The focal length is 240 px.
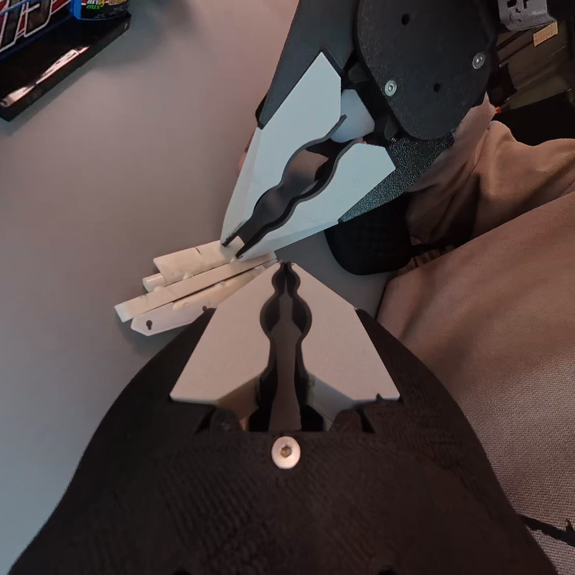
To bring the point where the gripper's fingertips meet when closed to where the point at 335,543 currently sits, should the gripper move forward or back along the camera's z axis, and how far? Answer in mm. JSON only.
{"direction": "back", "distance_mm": 113}

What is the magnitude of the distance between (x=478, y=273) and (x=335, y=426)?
0.855 ft

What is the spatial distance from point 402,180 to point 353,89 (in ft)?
0.173

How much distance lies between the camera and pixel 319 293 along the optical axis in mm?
106

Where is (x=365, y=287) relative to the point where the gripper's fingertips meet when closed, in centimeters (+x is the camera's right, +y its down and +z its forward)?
(8.7, 1.5, 11.5)

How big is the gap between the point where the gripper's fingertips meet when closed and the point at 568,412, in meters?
0.208

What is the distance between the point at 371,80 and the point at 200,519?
16.2cm

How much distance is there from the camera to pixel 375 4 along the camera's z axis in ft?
0.322

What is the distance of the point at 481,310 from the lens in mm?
218

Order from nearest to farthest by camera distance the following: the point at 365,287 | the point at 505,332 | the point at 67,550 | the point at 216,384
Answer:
the point at 67,550
the point at 216,384
the point at 505,332
the point at 365,287

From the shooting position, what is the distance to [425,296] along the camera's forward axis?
264 mm

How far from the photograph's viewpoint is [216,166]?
6.48 inches

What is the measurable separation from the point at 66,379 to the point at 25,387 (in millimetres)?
11

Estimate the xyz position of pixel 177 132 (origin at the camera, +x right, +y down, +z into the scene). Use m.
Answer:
(-0.068, -0.096, 0.150)

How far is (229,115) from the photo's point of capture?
0.595 ft

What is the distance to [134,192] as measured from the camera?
12.6 cm

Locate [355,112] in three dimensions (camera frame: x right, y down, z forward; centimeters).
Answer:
(3.7, -9.6, 13.3)

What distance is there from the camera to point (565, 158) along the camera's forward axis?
0.857 feet

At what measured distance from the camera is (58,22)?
11.1 cm

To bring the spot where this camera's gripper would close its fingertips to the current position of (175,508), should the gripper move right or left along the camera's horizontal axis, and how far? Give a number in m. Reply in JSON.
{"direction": "left", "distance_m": 0.020}

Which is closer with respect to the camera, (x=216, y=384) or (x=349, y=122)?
(x=216, y=384)

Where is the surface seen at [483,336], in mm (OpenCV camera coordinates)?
(167, 42, 205)

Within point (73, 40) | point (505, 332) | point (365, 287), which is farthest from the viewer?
point (365, 287)

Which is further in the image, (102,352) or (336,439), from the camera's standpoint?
(102,352)

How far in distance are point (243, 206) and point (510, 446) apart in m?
0.233

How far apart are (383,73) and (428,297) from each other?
0.214 metres
